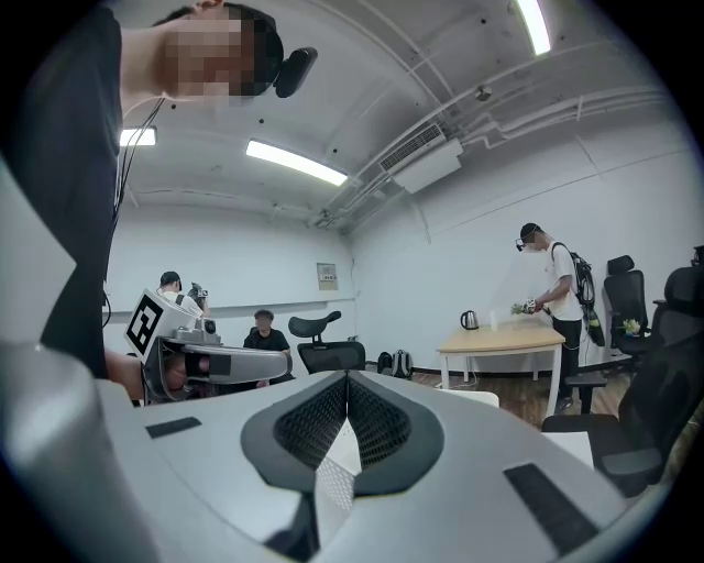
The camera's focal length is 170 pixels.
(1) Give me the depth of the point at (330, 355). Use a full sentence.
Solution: From where the picture was taken, the point at (330, 355) is about 103.5 centimeters away.
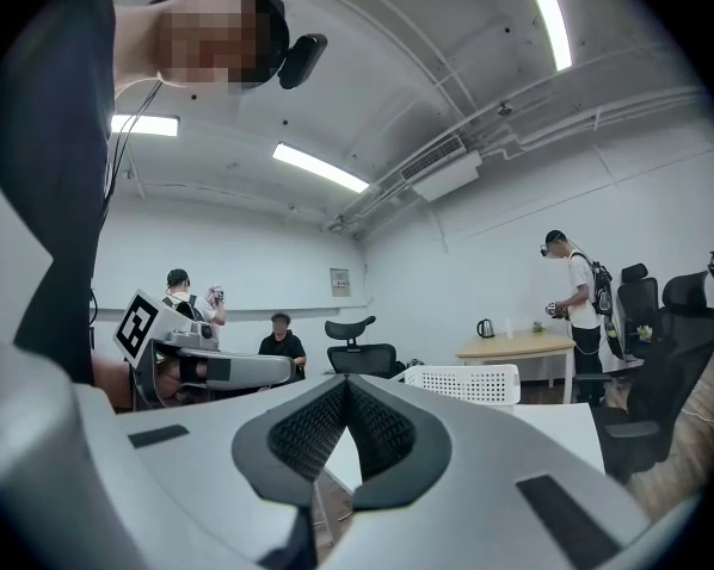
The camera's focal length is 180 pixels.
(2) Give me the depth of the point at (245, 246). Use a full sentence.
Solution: From where the picture was taken, the point at (245, 246) is about 249.6 centimeters away.
